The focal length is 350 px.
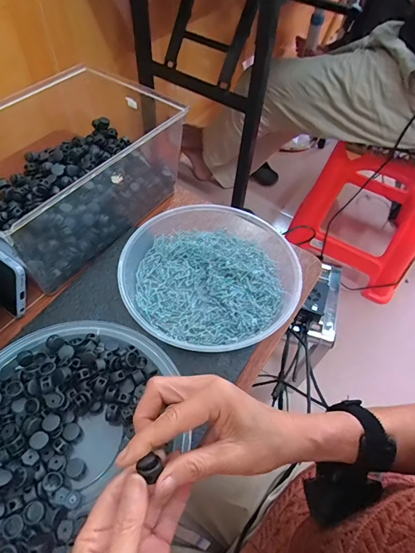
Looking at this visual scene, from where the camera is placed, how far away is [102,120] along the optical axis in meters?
0.57

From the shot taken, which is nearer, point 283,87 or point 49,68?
point 49,68

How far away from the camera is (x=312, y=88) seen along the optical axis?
0.85 metres

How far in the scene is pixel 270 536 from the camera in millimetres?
368

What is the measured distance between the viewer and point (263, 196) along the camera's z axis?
139.9 cm

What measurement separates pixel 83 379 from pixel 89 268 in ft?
0.55

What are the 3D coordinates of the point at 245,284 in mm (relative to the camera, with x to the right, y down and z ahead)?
(50, 10, 460)

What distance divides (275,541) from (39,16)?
3.287ft

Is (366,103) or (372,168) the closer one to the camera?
(366,103)

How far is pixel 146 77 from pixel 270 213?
2.234ft

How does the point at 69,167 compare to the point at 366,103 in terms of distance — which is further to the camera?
the point at 366,103

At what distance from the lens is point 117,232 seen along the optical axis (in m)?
0.51

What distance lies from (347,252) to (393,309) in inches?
12.44

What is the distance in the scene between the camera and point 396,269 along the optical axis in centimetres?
105.0

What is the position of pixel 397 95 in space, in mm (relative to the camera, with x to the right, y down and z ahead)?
(414, -394, 758)

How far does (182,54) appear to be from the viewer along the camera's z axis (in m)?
1.96

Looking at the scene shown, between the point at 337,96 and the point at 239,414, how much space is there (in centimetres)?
83.6

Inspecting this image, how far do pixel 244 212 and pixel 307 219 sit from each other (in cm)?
80.6

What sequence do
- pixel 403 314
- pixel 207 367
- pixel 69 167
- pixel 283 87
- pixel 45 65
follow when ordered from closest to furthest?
pixel 207 367 < pixel 69 167 < pixel 45 65 < pixel 283 87 < pixel 403 314

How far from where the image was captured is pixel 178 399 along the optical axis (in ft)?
0.85

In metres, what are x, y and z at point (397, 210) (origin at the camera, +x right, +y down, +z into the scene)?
(0.766, -0.266, 1.405)

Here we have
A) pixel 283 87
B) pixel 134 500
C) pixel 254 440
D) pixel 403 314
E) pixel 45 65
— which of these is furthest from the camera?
pixel 403 314

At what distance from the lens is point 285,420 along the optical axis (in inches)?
10.40
